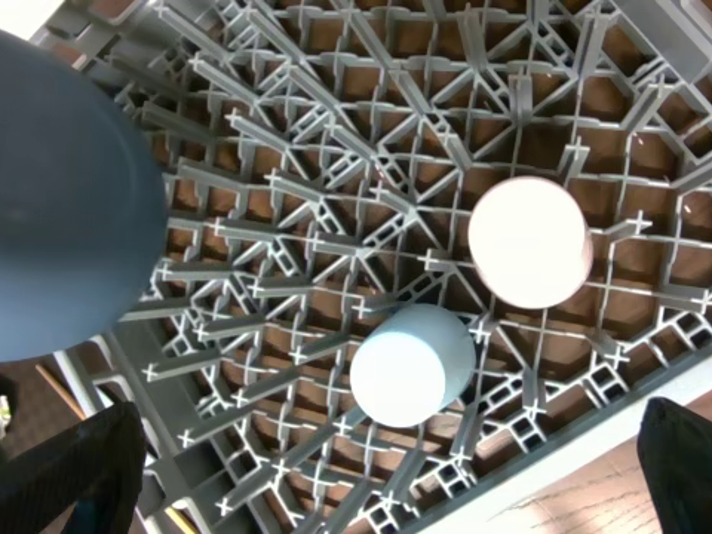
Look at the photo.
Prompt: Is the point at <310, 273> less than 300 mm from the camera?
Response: nope

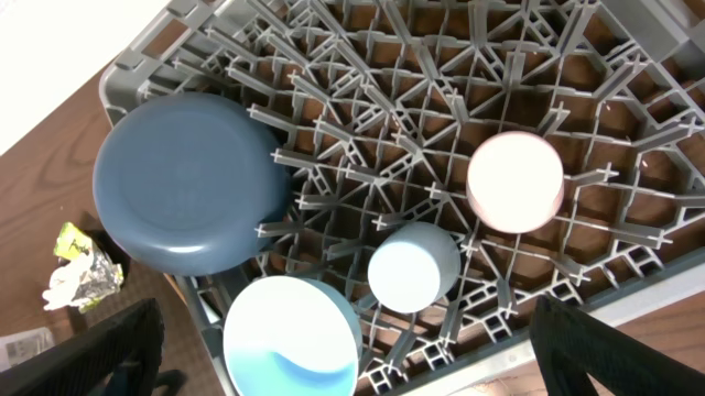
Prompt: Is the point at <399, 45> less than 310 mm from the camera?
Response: nope

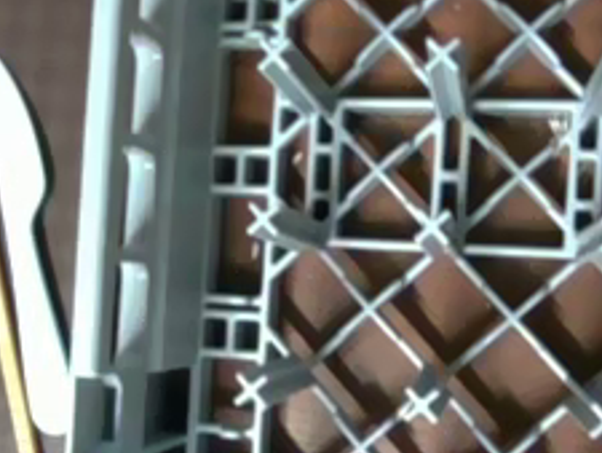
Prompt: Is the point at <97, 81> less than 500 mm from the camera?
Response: yep

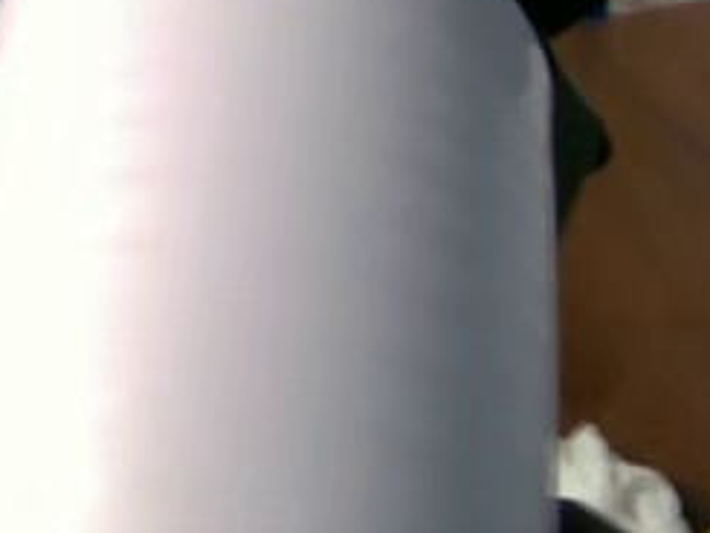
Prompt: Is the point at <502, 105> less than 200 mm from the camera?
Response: yep

